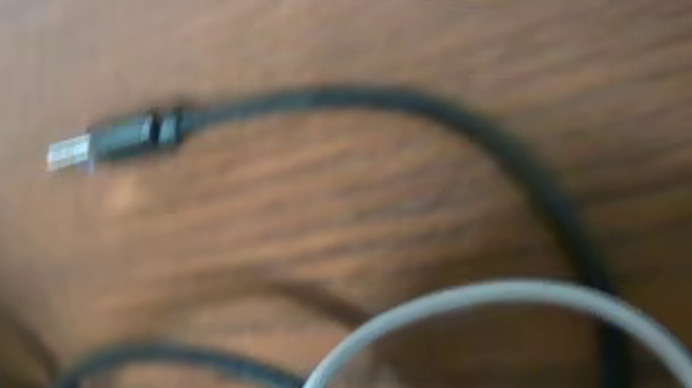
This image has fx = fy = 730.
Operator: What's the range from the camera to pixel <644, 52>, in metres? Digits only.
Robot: 0.139
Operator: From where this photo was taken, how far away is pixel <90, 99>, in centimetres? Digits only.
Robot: 20.5
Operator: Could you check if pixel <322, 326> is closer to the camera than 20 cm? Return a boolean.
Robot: true
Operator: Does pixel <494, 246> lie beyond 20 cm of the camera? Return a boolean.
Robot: false
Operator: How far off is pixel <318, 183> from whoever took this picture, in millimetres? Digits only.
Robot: 162
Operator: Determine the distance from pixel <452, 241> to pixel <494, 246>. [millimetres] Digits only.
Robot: 9
